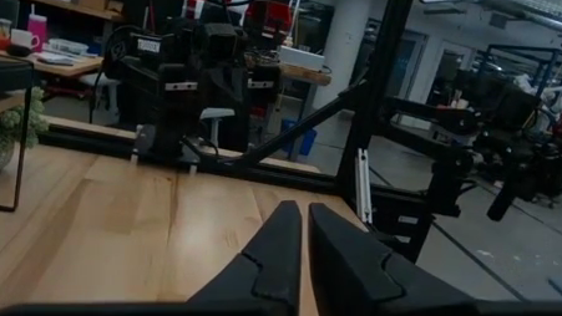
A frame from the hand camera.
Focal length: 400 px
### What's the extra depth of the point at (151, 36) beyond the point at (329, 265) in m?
Something like 0.691 m.

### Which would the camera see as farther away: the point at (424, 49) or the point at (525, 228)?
the point at (424, 49)

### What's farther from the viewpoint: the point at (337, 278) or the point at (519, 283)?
The point at (519, 283).

